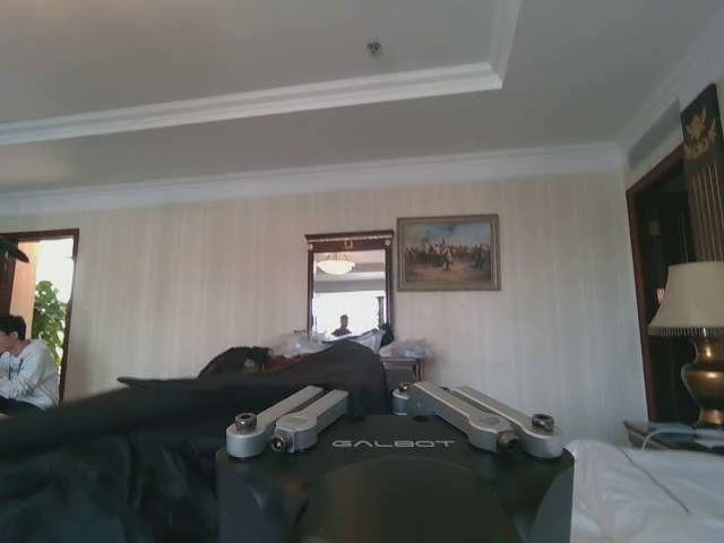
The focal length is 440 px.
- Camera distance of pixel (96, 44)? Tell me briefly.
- Estimated at 2.45 meters.
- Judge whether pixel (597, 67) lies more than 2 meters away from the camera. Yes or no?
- yes
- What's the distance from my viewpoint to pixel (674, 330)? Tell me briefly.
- I'd estimate 2.01 meters.
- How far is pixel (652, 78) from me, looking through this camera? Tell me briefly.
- 2.60 meters, roughly.
